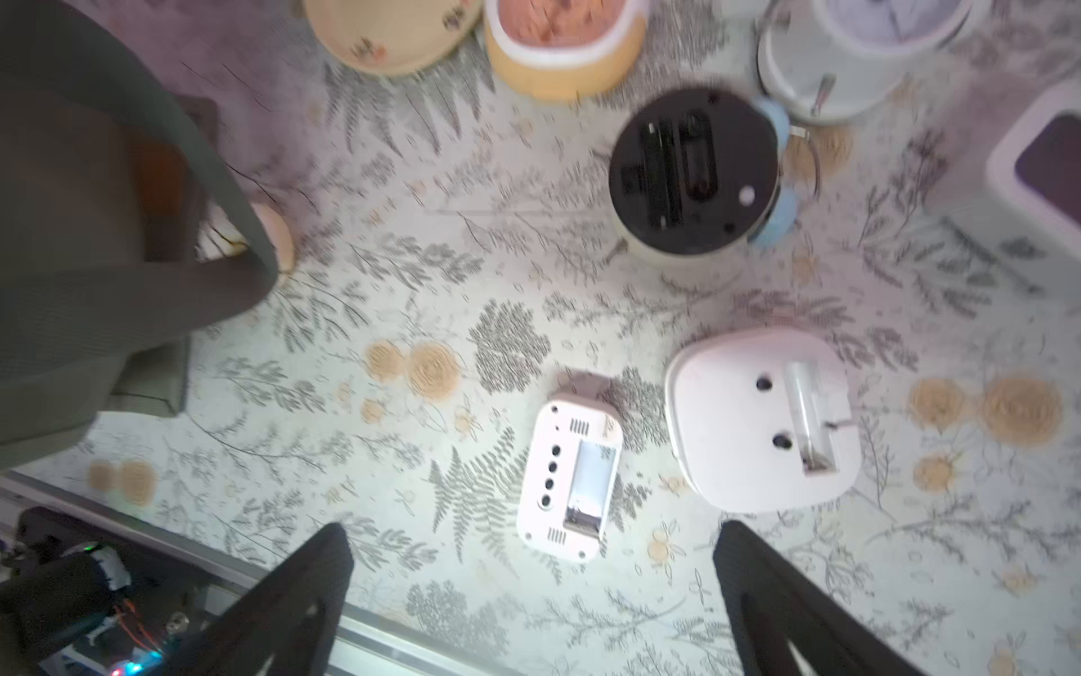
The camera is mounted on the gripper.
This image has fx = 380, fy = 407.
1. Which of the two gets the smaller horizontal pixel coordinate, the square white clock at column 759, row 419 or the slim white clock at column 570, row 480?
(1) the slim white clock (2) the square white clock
(1)
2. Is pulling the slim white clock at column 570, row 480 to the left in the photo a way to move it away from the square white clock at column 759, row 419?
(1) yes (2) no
(1)
